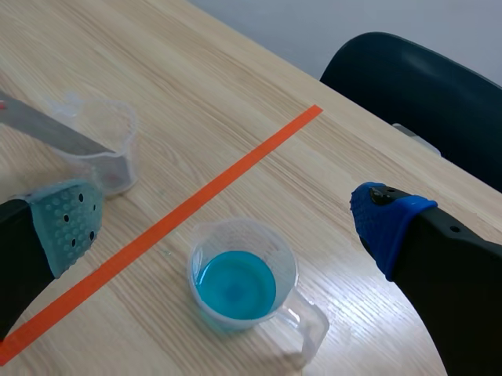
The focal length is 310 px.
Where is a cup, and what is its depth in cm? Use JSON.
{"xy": [243, 235], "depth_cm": 31.9}
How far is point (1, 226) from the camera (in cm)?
7.7
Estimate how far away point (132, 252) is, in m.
0.337
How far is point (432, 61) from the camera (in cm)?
53.7
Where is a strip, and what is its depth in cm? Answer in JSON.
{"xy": [48, 317], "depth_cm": 28.9}
